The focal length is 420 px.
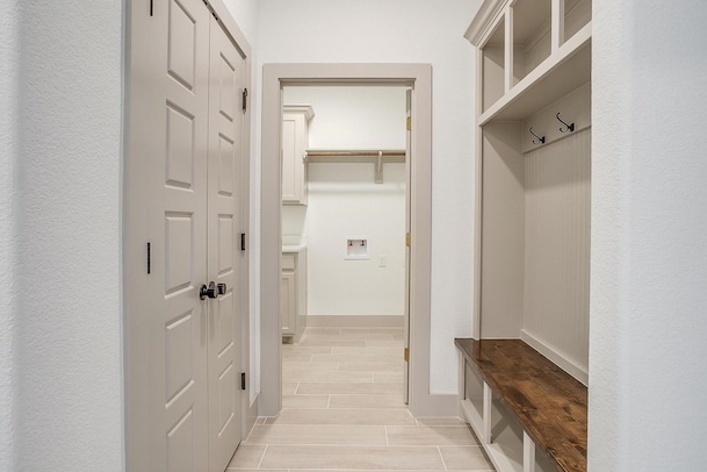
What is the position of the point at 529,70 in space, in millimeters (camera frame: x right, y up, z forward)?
(994, 933, 2364)

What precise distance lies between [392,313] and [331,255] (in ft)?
3.02

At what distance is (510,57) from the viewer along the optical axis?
2023 mm

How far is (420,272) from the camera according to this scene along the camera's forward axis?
8.32 feet

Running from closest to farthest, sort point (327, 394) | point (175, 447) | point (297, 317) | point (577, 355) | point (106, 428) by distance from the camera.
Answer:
point (106, 428) < point (175, 447) < point (577, 355) < point (327, 394) < point (297, 317)

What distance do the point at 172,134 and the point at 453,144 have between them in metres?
1.70

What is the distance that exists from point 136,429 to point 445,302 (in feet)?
6.04

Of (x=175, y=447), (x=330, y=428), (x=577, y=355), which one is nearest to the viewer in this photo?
(x=175, y=447)

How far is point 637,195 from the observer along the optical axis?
0.88 m

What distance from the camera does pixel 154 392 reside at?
1.25m

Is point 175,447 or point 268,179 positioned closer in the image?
point 175,447

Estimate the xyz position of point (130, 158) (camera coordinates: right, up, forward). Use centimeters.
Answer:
(-58, 20, 107)

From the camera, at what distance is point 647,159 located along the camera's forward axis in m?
0.87

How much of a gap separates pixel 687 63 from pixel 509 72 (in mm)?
1242

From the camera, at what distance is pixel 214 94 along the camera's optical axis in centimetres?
175

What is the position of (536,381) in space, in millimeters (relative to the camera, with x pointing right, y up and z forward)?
(802, -637, 1845)

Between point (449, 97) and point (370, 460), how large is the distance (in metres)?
2.07

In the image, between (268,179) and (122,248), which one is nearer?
(122,248)

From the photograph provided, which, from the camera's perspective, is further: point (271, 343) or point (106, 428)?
point (271, 343)

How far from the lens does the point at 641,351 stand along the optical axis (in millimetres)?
888

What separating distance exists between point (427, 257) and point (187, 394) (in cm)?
153

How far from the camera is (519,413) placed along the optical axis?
61.3 inches

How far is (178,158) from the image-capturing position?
140cm
